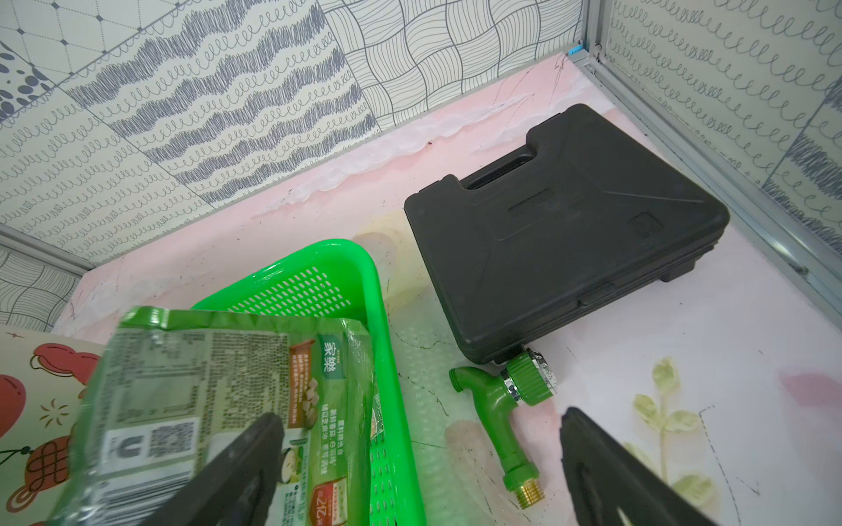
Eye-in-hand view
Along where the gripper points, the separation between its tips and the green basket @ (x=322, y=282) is 8.6 inches.
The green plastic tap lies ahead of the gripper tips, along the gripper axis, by 4.2 inches.
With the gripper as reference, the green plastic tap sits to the right.
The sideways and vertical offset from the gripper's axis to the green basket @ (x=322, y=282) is 4.2 inches to the left and 3.2 inches down.
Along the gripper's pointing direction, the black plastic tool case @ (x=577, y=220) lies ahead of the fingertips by 7.2 inches.
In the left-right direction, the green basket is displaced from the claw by 4.2 inches to the left.
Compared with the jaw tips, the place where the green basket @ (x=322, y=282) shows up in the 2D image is higher.
